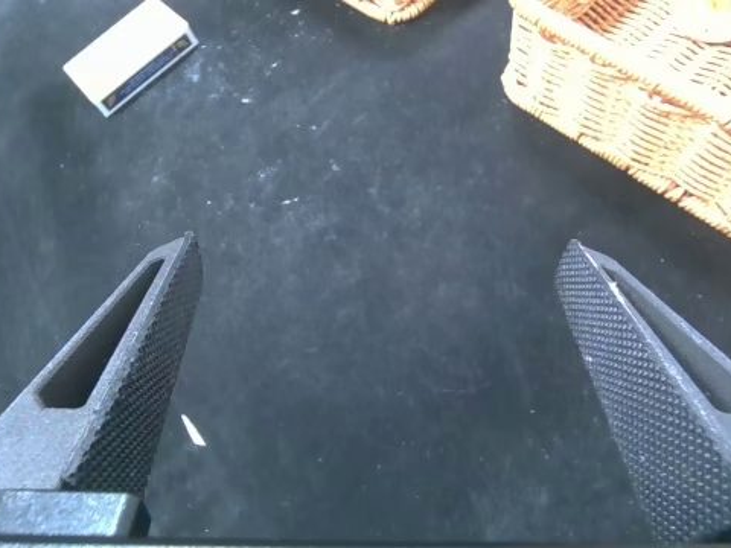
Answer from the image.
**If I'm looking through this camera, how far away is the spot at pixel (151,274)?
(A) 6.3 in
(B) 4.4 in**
B

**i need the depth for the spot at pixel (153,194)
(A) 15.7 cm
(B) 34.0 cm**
B

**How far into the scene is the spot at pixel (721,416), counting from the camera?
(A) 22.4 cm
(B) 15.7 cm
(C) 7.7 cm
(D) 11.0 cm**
C

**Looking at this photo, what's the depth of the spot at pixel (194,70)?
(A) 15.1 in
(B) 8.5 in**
A

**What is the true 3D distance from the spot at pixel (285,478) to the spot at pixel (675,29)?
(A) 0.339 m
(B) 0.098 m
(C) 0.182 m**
A

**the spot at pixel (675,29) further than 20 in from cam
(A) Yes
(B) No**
B

